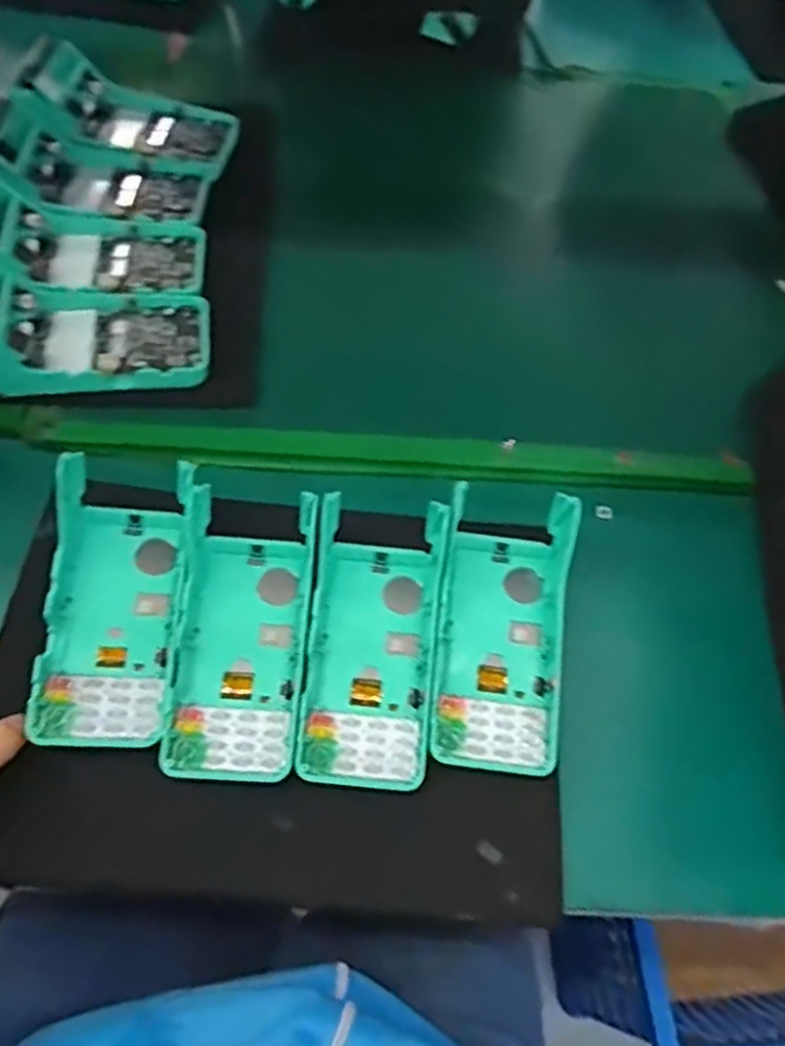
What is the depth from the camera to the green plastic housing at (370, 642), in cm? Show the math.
Edges: (432, 503), (402, 792)
Actual size across the view ≈ 17.4 cm
Size in the image = √((432 - 402)² + (792 - 503)²) = 291 px
Focal length ≈ 730 px
Depth = focal length × actual size / size in the image = 730 × 17.4 / 291 = 43.6 cm
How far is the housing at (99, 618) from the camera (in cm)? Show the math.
Edges: (82, 454), (47, 746)
Actual size across the view ≈ 17.7 cm
Size in the image = √((82 - 47)² + (746 - 454)²) = 294 px
Depth = focal length × actual size / size in the image = 730 × 17.7 / 294 = 43.9 cm
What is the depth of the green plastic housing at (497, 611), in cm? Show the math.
Edges: (558, 493), (530, 777)
Actual size across the view ≈ 17.5 cm
Size in the image = √((558 - 530)² + (777 - 493)²) = 285 px
Depth = focal length × actual size / size in the image = 730 × 17.5 / 285 = 44.8 cm
